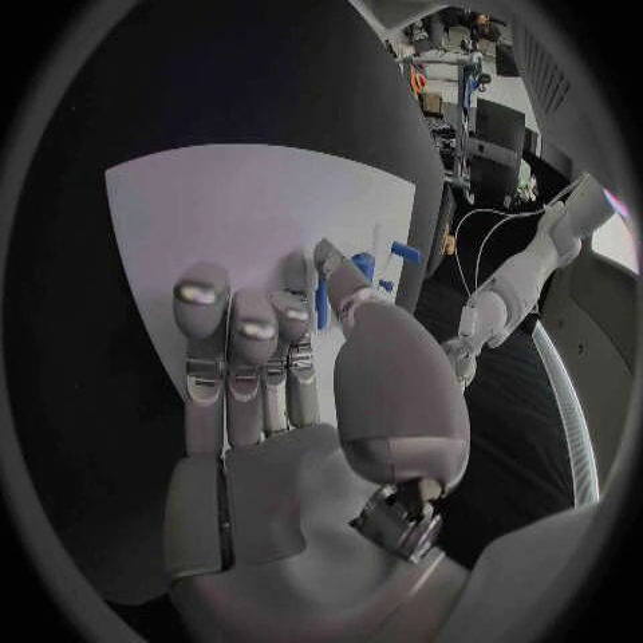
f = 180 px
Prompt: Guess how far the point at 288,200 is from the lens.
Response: 11cm.

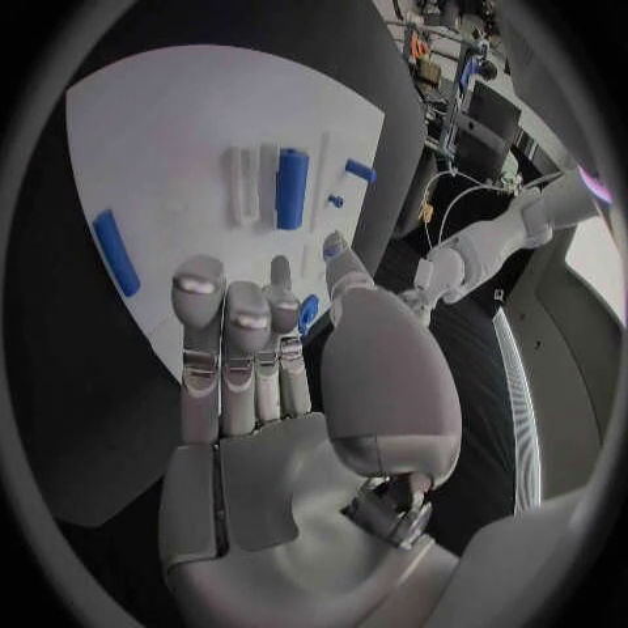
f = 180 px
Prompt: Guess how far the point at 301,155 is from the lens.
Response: 13cm.

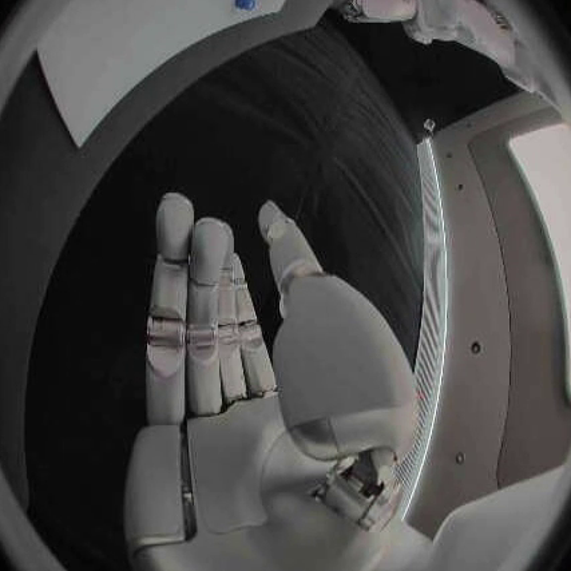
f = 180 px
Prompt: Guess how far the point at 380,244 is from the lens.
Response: 108cm.

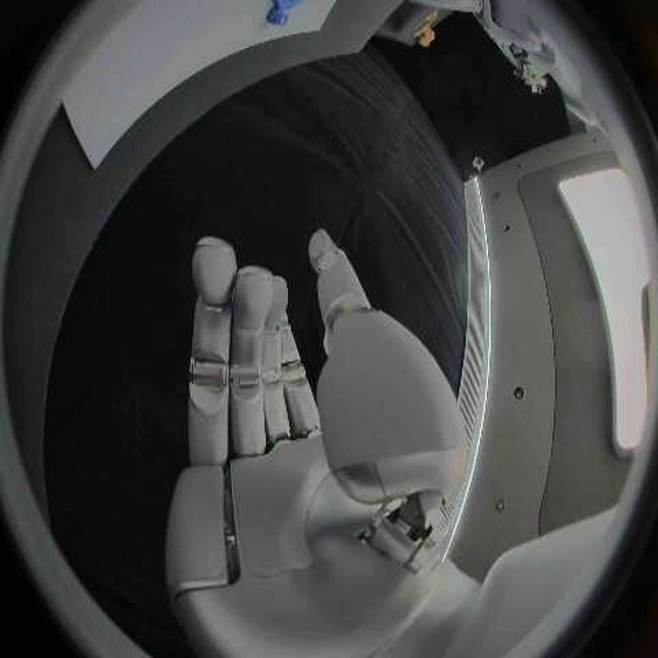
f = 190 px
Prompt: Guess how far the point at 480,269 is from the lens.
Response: 159cm.

